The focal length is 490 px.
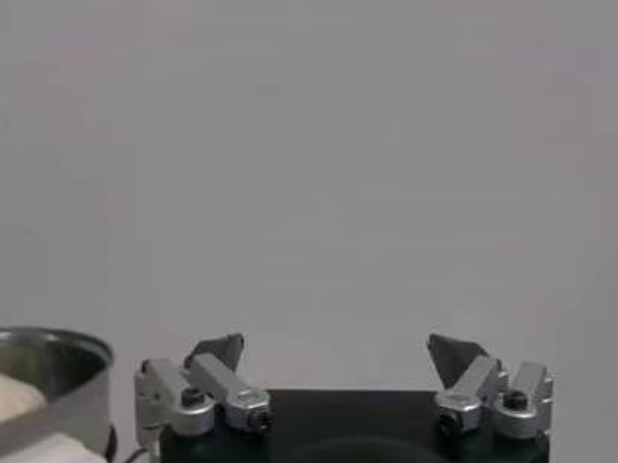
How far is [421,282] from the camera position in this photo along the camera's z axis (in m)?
0.485

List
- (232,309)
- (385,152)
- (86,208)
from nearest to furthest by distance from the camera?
1. (385,152)
2. (232,309)
3. (86,208)

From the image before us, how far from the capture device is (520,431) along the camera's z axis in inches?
5.69

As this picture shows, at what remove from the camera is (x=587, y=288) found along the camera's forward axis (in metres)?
0.432

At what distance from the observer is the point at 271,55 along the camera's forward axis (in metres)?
0.546

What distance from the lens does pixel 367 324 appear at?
50.5cm

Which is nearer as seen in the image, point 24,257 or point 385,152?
point 385,152

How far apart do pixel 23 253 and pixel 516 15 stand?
0.675 meters

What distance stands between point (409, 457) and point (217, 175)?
47.0 cm

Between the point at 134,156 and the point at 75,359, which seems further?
the point at 134,156

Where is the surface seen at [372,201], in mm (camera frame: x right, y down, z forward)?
(65, -31, 501)

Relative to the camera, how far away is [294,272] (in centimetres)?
53.3

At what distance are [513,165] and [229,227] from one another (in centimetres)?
30.8

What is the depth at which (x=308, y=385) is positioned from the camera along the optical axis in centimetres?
53.0

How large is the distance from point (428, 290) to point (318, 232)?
12.9 centimetres

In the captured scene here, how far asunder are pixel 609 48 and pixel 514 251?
19.7 cm

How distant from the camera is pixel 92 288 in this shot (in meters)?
0.632

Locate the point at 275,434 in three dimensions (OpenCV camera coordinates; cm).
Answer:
(-1.0, 6.0, 14.4)

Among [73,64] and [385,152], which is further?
[73,64]

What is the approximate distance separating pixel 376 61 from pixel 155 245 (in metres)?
0.337

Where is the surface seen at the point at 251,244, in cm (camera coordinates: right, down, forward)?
(-6.4, 1.4, 55.1)

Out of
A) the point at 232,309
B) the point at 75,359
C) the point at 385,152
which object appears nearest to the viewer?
the point at 75,359

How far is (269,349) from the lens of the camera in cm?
54.5
